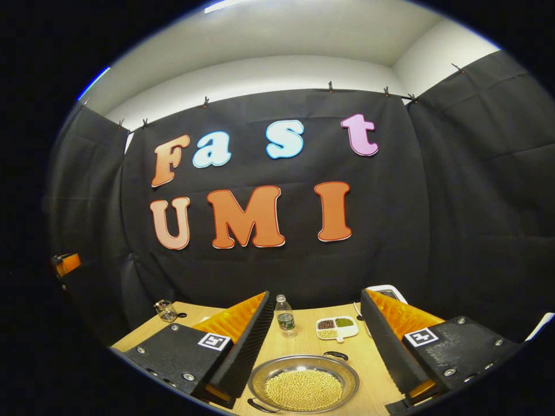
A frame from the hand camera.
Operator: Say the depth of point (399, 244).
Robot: About 761 millimetres
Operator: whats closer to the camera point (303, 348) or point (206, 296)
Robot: Point (303, 348)
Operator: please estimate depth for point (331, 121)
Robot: About 838 millimetres
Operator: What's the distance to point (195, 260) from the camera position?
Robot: About 878 millimetres
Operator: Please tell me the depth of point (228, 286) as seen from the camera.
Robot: About 863 millimetres
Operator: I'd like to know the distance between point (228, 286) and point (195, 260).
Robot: About 228 millimetres
